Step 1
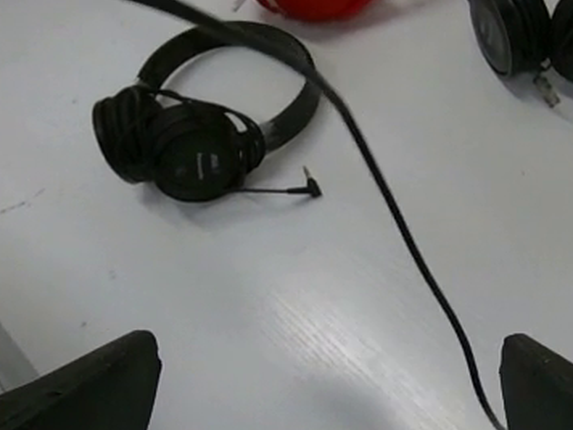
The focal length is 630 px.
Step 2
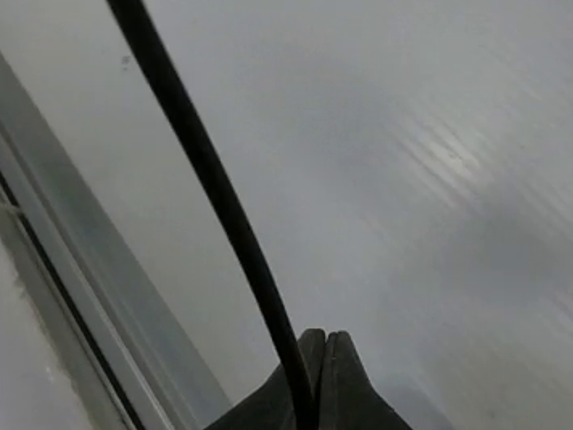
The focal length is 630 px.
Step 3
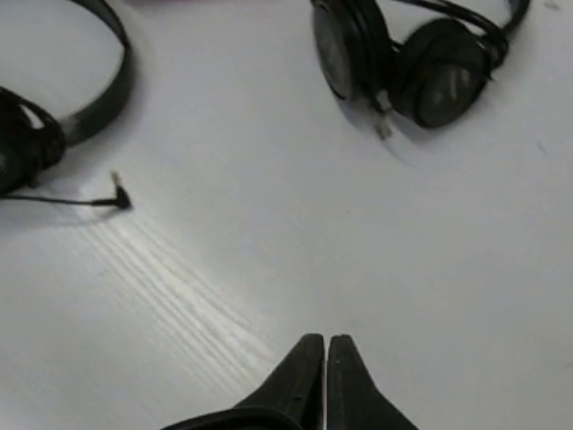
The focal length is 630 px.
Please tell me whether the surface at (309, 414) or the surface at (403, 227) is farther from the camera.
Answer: the surface at (403, 227)
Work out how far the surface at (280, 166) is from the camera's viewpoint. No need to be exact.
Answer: 424mm
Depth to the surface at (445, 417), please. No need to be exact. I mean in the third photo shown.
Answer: 370mm
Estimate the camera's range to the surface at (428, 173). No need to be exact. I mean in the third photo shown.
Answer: 423mm
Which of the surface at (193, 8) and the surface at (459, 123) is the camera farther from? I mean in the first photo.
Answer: the surface at (193, 8)
